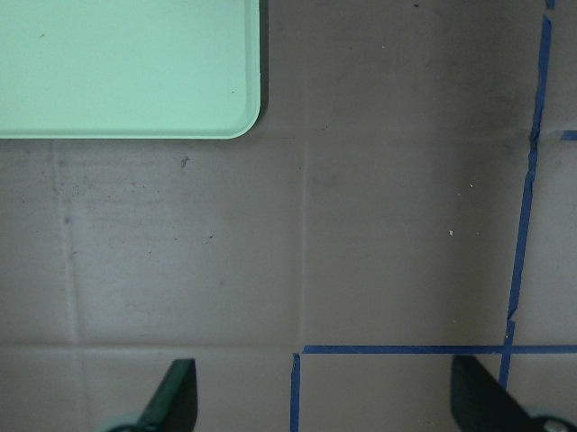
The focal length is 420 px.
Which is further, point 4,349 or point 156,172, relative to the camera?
point 4,349

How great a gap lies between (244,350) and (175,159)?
221mm

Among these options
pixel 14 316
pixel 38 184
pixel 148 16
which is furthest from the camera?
pixel 14 316

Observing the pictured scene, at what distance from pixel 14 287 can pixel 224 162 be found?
263mm

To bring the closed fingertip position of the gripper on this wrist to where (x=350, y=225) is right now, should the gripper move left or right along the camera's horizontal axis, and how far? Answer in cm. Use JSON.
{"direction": "right", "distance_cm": 5.1}

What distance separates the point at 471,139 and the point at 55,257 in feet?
1.46

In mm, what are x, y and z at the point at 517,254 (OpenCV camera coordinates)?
(242, 39, 445)

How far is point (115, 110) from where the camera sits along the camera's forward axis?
40.6cm

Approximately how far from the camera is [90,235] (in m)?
0.43

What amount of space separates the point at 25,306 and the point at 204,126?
27.6 cm

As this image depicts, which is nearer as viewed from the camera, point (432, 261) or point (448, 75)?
point (448, 75)

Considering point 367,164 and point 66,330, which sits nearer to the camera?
point 367,164

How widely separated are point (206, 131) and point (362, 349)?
289mm

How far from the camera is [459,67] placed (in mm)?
405

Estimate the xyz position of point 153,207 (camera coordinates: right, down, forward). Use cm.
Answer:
(-14.0, -1.0, 42.9)

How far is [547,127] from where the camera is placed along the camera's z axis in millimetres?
417

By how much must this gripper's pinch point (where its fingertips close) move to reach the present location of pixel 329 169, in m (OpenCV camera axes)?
(0.028, -0.106, 0.263)

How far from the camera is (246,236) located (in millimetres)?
437

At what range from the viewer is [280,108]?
1.346ft

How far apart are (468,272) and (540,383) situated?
0.550 ft

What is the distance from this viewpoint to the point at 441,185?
429 mm

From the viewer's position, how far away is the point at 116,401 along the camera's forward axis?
18.74 inches

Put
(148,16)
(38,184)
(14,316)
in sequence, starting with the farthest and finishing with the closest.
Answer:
(14,316) → (38,184) → (148,16)

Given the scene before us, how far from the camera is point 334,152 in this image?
1.379 feet

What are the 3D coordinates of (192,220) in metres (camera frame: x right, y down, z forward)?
(-0.101, 0.003, 0.433)

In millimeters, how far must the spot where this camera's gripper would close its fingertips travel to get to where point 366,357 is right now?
332

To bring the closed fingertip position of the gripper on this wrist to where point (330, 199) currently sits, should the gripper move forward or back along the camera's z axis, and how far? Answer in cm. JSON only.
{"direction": "forward", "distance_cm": 27.0}
